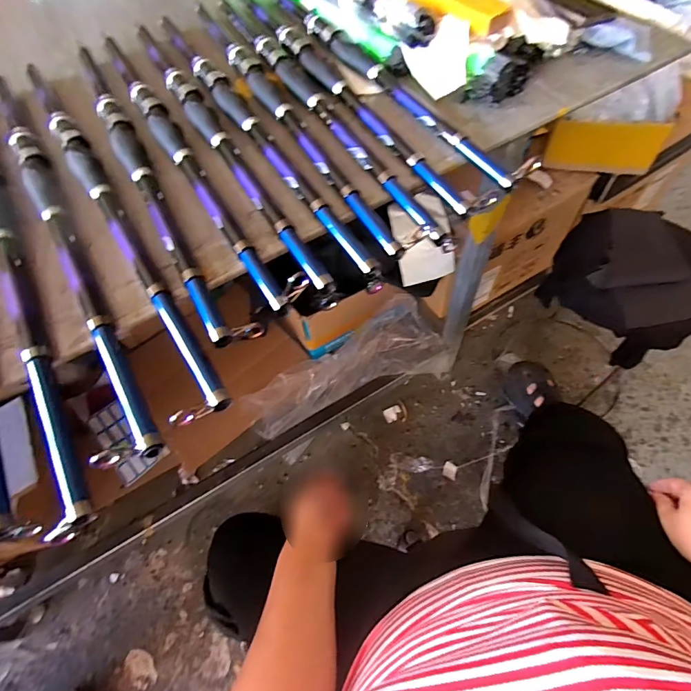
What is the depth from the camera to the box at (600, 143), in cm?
91.2
